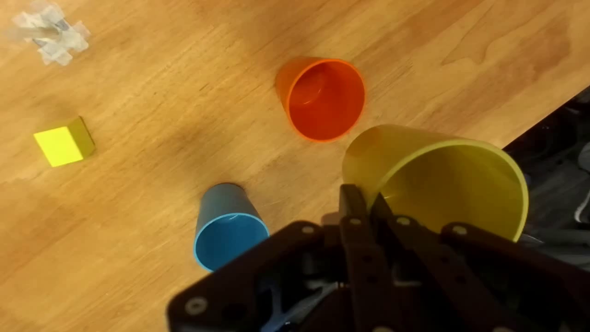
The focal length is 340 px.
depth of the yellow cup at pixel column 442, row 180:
20 centimeters.
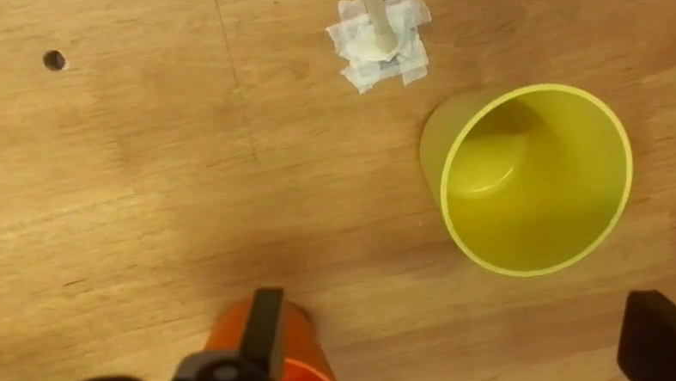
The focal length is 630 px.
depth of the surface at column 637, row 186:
35 centimeters.
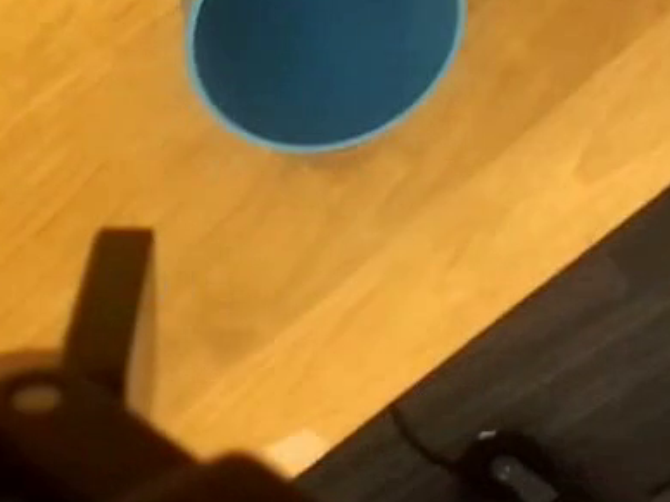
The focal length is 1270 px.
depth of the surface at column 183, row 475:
10 centimeters.
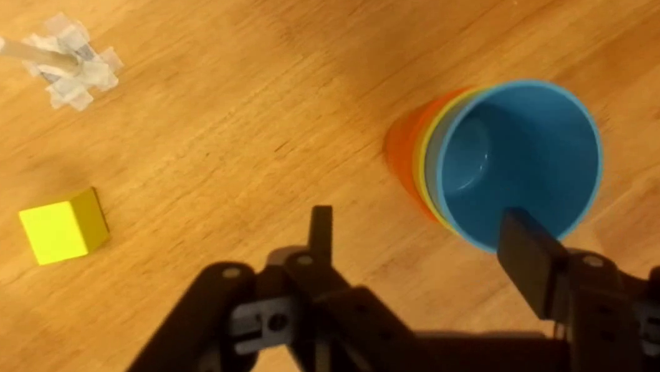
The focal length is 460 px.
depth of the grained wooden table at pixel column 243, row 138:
30 centimeters.
